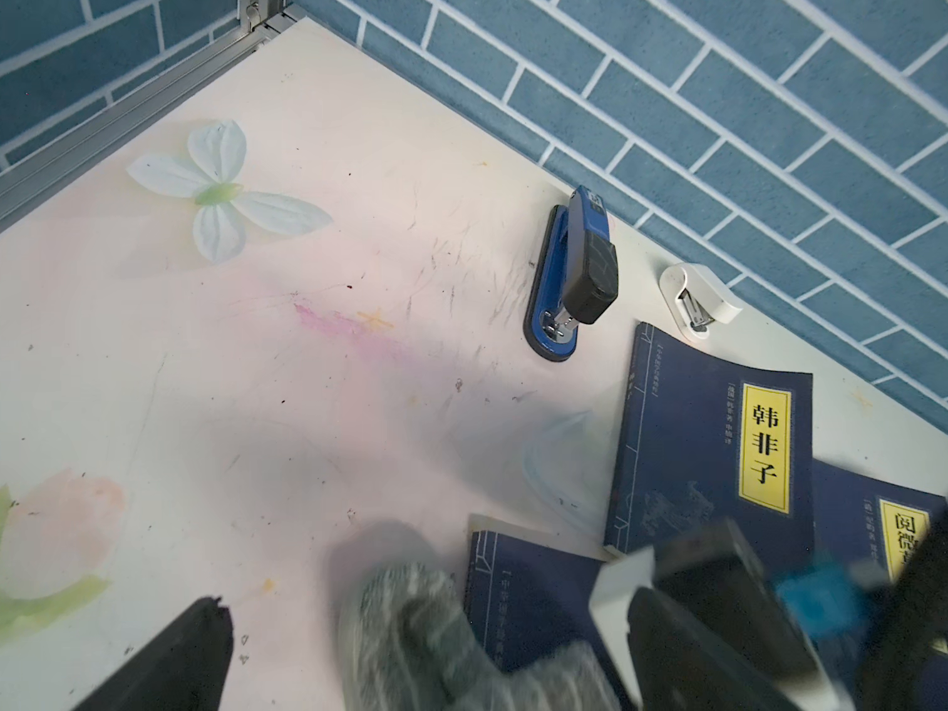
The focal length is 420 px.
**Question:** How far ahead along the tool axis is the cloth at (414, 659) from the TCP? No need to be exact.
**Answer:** 4 centimeters in the pointing direction.

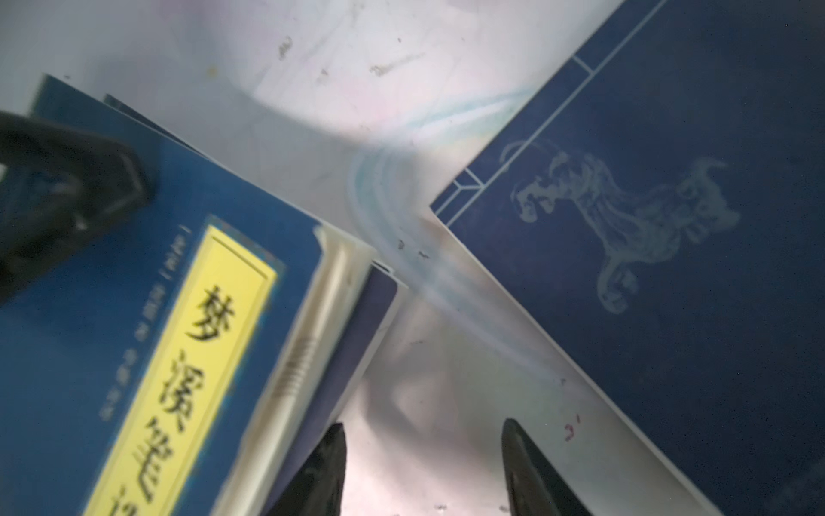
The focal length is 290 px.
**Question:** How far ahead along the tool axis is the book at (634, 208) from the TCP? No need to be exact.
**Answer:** 3 centimeters in the pointing direction.

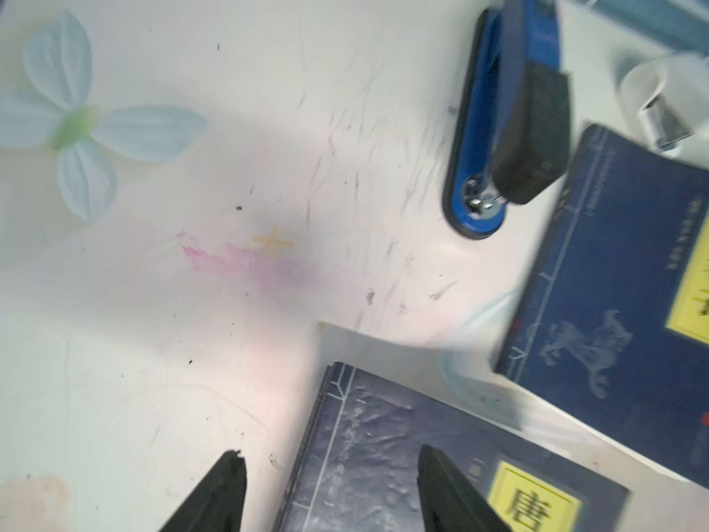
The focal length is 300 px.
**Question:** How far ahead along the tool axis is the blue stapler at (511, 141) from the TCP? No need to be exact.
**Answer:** 10 centimeters in the pointing direction.

